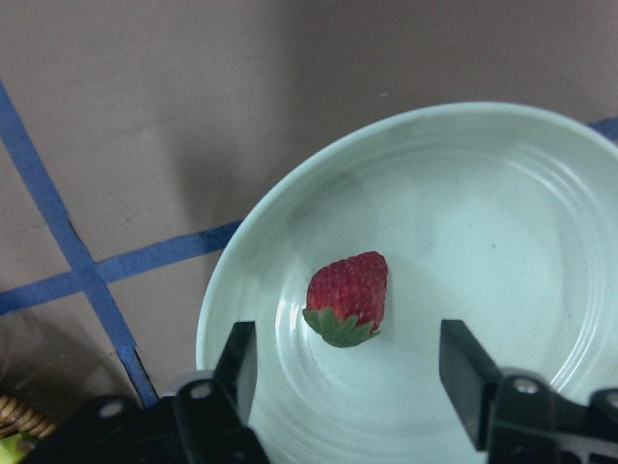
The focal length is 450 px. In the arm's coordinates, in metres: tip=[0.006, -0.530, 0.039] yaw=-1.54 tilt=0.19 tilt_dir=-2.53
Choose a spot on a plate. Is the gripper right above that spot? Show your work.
Plate: at (486, 203)
Going straight down, the gripper lands at: (345, 326)
Offset right in the picture ≈ 0.060 m
Offset up in the picture ≈ 0.038 m
Picture right, in the arm's axes = (cos(yaw), sin(yaw)) = (cos(-1.54), sin(-1.54)) = (0.031, -1.000)
Picture up, in the arm's axes = (-sin(yaw), cos(yaw)) = (1.000, 0.031)
Move = offset right × picture right + offset up × picture up = 0.060 × (0.031, -1.000) + 0.038 × (1.000, 0.031) = (0.040, -0.059) m
Target = tip + move = (0.006, -0.530) + (0.040, -0.059) = (0.046, -0.589) m
Length of the move = √(0.040² + (-0.059)²) = 0.071 m
Lined up (within 0.02 m)? 0.071 ≥ 0.02, so no
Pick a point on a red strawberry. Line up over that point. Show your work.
Red strawberry: at (346, 292)
Going straight down, the gripper lands at: (345, 326)
Offset right in the picture ≈ 0.000 m
Offset up in the picture ≈ 0.012 m
Picture right, in the arm's axes = (cos(yaw), sin(yaw)) = (cos(-1.54), sin(-1.54)) = (0.031, -1.000)
Picture up, in the arm's axes = (-sin(yaw), cos(yaw)) = (1.000, 0.031)
Move = offset right × picture right + offset up × picture up = 0.000 × (0.031, -1.000) + 0.012 × (1.000, 0.031) = (0.012, 0.000) m
Target = tip + move = (0.006, -0.530) + (0.012, 0.000) = (0.018, -0.530) m
Length of the move = √(0.012² + 0.000²) = 0.012 m
Lined up already (within 0.02 m)? 0.012 < 0.02, so yes
